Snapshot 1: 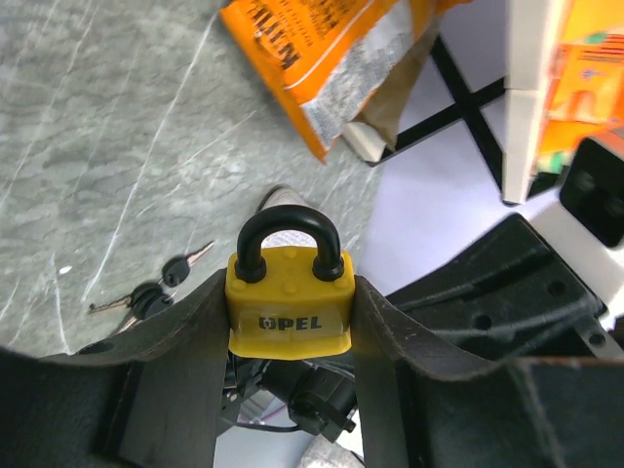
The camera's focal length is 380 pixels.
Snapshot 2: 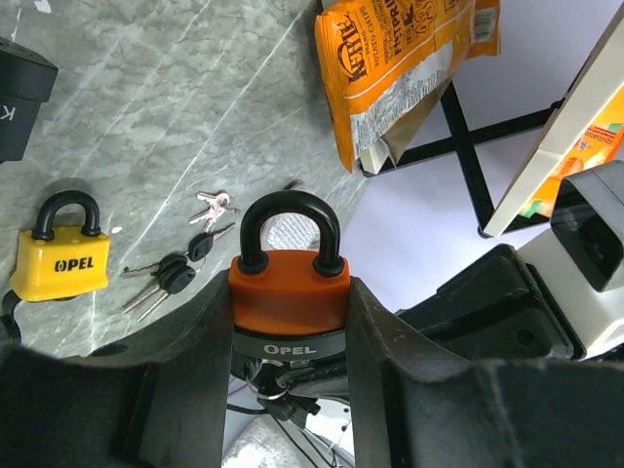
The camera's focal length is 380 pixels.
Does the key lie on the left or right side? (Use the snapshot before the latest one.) Left.
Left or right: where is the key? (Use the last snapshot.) Left.
